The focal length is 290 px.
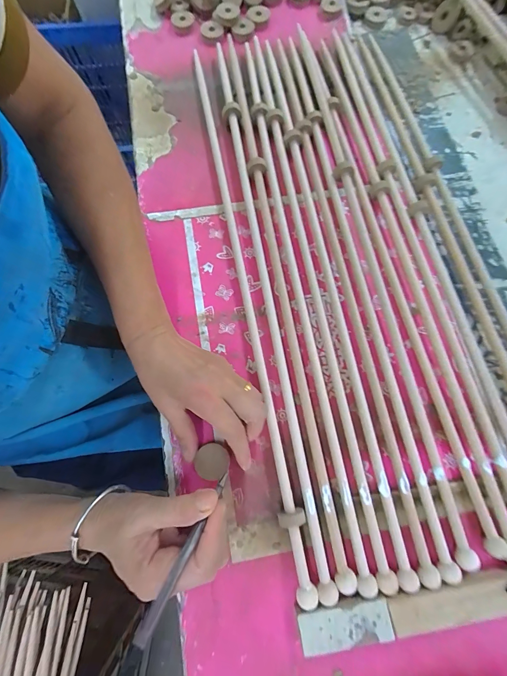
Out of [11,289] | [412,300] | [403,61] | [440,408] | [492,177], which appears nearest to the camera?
[11,289]

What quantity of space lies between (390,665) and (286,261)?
1.363ft

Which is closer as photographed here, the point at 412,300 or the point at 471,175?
the point at 412,300

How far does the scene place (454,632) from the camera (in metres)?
0.26

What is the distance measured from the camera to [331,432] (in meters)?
0.30

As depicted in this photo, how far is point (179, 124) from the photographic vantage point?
413 millimetres

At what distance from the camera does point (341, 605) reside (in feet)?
0.81

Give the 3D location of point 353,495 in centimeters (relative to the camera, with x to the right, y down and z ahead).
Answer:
(10.1, 16.1, 28.4)

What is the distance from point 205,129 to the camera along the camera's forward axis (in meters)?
0.41

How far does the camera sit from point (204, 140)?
0.40 metres

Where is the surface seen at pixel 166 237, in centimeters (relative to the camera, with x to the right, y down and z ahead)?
(-11.0, -12.6, 36.6)

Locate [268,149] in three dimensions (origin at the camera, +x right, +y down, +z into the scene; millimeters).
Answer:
(20, -243, 381)

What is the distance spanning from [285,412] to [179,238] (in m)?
0.25

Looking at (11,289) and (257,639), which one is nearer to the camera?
(11,289)

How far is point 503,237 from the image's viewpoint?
368 mm

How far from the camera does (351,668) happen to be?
0.812ft

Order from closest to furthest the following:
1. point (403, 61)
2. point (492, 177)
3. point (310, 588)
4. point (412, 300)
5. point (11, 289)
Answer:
point (11, 289)
point (310, 588)
point (412, 300)
point (492, 177)
point (403, 61)

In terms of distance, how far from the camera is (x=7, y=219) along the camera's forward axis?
145mm

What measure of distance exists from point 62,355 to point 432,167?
488mm

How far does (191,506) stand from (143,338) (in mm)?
150

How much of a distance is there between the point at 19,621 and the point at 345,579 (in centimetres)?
50.8

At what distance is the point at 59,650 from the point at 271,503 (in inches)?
18.45

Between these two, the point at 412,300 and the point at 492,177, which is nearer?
the point at 412,300
